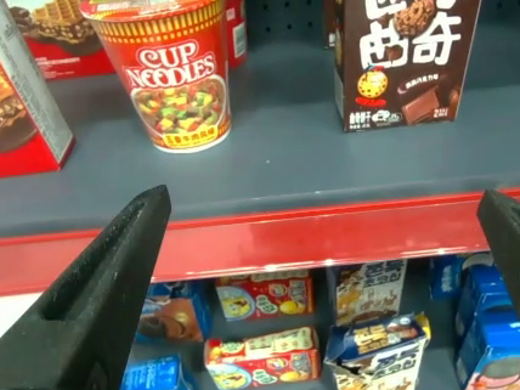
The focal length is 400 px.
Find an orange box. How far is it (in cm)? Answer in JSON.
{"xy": [272, 359], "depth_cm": 56.0}
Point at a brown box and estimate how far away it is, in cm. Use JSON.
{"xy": [402, 49], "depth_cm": 27.5}
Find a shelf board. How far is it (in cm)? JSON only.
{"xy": [299, 184], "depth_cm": 27.3}
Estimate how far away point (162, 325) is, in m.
0.615
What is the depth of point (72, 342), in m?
0.072
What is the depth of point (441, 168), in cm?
27.5
